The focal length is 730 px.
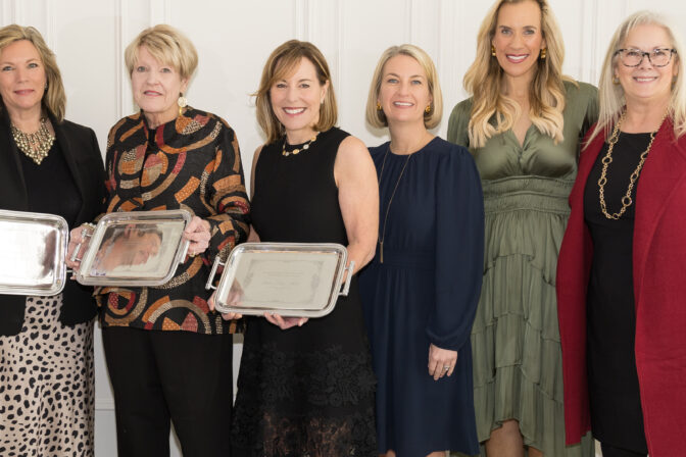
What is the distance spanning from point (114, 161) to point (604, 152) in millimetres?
1748

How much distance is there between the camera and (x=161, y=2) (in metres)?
3.29

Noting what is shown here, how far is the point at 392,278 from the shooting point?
2.59 m

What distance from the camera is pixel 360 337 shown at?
8.06ft

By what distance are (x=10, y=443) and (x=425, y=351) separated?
1521 millimetres

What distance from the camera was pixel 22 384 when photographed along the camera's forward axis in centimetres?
256

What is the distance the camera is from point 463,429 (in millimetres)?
2608

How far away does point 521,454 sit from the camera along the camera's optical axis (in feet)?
9.65

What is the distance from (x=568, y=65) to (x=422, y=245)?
1551 mm

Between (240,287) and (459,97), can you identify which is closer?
(240,287)

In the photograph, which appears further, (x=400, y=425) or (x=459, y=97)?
(x=459, y=97)

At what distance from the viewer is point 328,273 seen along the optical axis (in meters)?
2.36

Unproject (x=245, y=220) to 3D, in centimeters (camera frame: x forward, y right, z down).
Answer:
(260, -35, -3)

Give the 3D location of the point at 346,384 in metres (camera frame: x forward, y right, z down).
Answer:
(2.39, 0.01, 0.50)

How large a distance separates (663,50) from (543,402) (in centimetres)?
131

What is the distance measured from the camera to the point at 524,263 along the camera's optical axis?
9.06ft

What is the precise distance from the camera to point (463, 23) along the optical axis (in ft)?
11.5

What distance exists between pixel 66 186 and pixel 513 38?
69.9 inches

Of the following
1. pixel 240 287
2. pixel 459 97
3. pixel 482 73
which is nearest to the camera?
pixel 240 287

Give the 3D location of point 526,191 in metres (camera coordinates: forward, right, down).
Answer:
(2.78, 0.68, -0.14)

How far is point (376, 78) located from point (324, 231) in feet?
2.03

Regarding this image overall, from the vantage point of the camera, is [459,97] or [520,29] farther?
[459,97]

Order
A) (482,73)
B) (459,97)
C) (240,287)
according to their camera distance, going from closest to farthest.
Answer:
1. (240,287)
2. (482,73)
3. (459,97)
